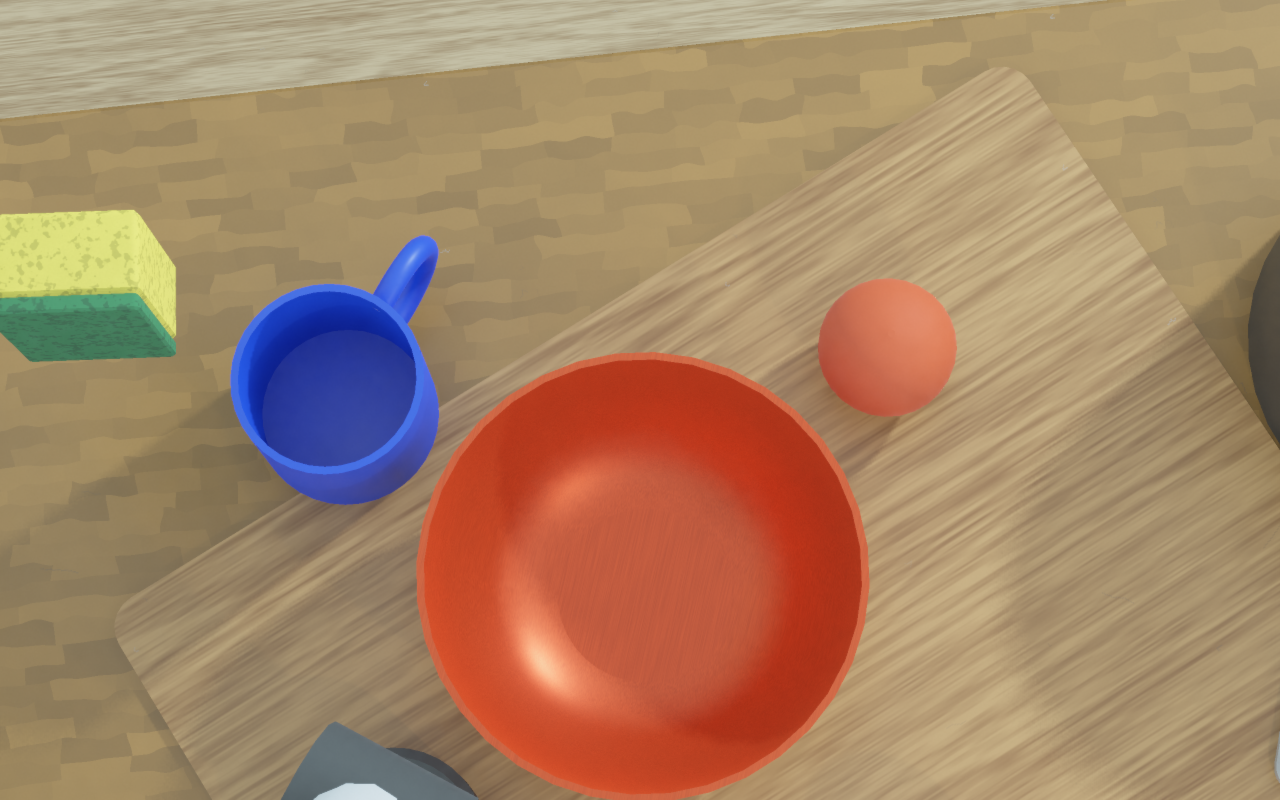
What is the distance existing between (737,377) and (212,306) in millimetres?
236

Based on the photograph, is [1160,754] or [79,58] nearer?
[1160,754]

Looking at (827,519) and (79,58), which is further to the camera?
(79,58)

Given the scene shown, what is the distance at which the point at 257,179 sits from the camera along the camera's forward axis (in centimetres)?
136.9

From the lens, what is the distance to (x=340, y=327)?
134.3 cm

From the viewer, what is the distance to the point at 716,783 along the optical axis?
4.090ft

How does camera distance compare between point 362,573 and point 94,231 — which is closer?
point 94,231

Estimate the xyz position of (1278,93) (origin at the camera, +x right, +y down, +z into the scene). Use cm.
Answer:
(27.1, -13.0, 136.9)

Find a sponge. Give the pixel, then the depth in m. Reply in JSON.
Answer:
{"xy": [85, 287], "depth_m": 1.139}

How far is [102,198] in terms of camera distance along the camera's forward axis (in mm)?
1368

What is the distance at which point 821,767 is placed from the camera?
51.85 inches

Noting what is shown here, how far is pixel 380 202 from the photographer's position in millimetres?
1366

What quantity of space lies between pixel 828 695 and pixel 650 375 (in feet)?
0.49

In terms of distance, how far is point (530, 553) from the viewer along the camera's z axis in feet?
4.35

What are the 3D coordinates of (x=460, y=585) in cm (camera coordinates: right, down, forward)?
(-7.2, 7.5, 129.8)

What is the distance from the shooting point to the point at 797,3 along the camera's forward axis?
2292mm

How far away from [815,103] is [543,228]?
0.419 ft

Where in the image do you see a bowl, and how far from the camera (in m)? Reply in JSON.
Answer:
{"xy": [642, 577], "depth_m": 1.328}

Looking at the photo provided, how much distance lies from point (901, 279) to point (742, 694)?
18.9 centimetres
